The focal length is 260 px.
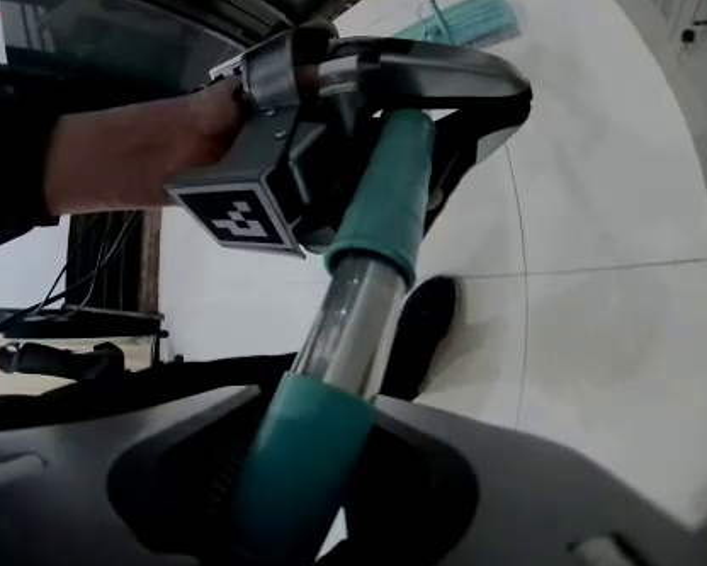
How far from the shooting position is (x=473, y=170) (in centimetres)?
50.7

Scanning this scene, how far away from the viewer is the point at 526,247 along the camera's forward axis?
0.458 meters

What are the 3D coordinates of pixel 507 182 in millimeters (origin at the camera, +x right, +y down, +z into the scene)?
(308, -187, 470)

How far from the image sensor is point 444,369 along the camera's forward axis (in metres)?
0.549

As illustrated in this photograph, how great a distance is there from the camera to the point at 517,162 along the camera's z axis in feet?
1.492

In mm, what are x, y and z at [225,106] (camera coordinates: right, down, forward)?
(-65, -97, 109)

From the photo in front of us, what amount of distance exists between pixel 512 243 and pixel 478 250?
66 millimetres

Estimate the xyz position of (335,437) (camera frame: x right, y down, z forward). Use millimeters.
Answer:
(-3, 43, 67)

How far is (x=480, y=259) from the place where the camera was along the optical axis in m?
0.509

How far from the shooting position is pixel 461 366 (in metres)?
0.530

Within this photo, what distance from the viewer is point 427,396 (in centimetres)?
56.7

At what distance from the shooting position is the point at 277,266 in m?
0.855

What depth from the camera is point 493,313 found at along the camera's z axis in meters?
0.496
